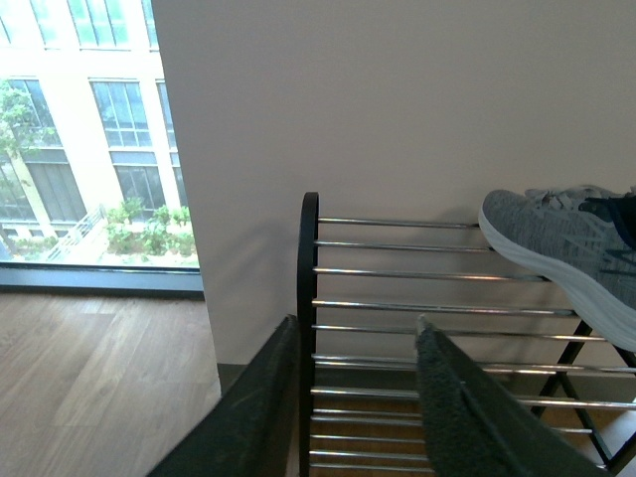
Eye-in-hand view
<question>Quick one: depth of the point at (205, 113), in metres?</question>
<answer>0.519m</answer>
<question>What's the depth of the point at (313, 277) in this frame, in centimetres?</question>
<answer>43.8cm</answer>
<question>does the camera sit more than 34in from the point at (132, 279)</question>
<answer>yes</answer>
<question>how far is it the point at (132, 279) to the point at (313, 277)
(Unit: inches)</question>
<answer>35.2in</answer>
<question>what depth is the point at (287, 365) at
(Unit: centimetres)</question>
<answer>8.5cm</answer>
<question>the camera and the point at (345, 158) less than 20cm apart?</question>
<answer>no</answer>
